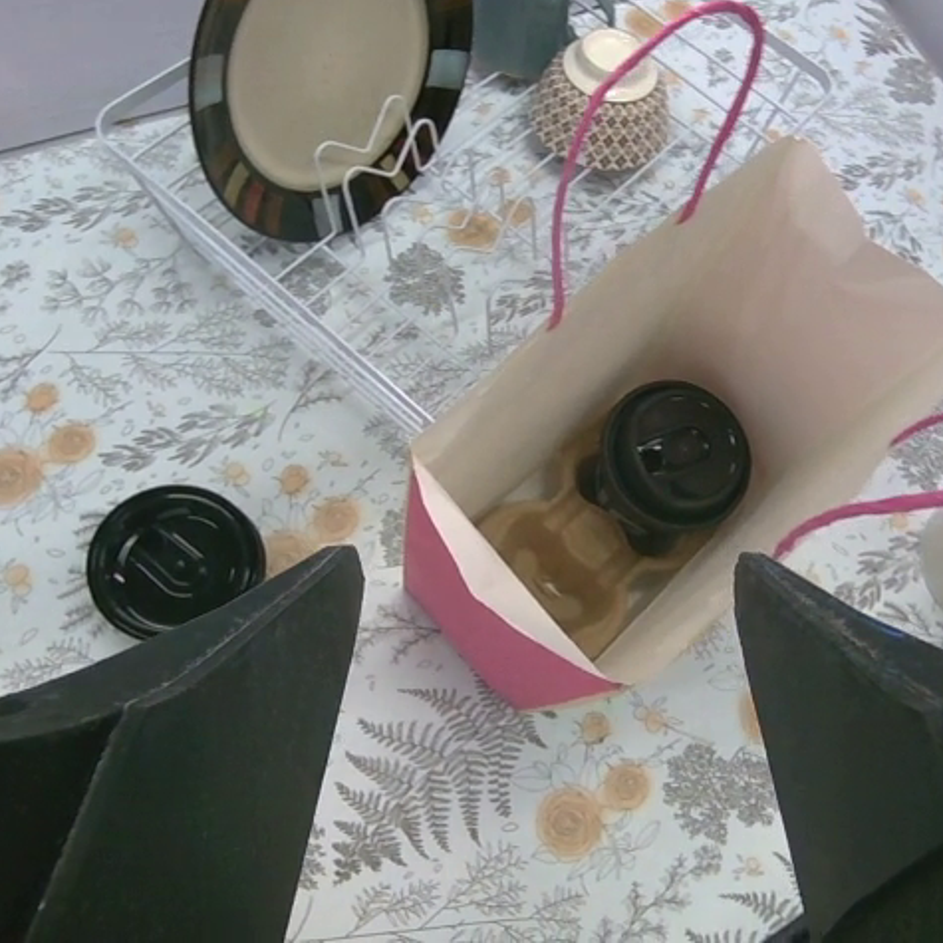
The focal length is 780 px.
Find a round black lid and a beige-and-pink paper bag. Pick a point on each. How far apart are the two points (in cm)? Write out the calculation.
Round black lid: at (675, 445), depth ≈ 43.4 cm
Beige-and-pink paper bag: at (759, 298), depth ≈ 38.3 cm
Offset in the image plane ≈ 7.8 cm
Depth offset = 43.4 - 38.3 = 5.1 cm
Straight-line distance = sqrt(offset in the image plane^2 + depth offset^2) = sqrt(7.8^2 + 5.1^2) = 9.3 cm
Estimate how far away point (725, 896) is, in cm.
46.5
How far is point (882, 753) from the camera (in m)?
0.08
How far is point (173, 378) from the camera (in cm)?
52.4
